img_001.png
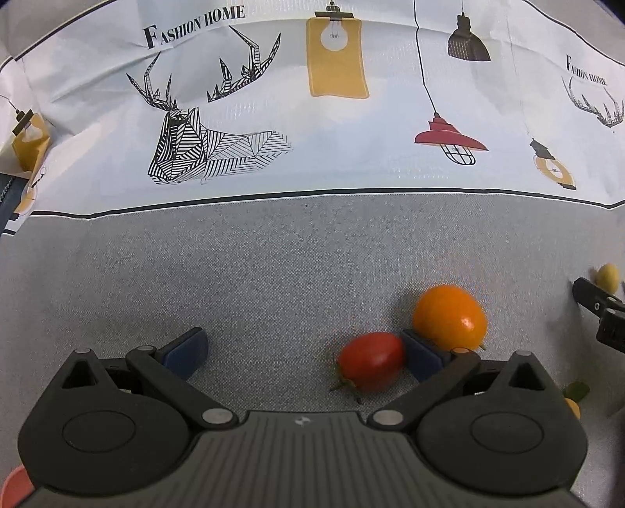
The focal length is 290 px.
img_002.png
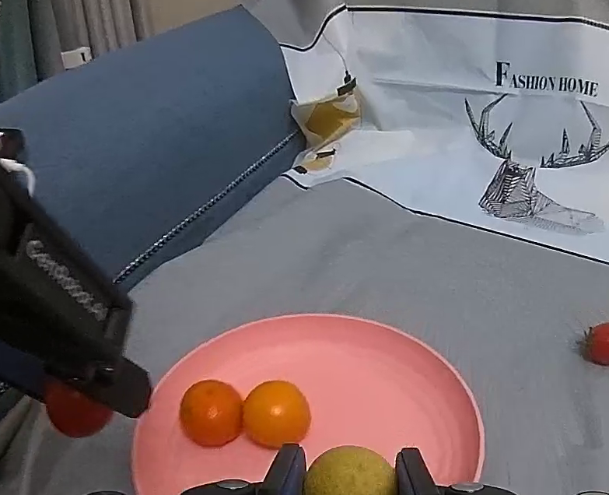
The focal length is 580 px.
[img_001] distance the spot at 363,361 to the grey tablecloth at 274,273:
8 cm
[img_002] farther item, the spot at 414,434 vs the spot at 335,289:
The spot at 335,289
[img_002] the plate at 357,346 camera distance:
38 cm
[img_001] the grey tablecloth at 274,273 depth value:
17 cm
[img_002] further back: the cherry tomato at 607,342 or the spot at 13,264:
The cherry tomato at 607,342
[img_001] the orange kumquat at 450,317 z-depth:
13 cm
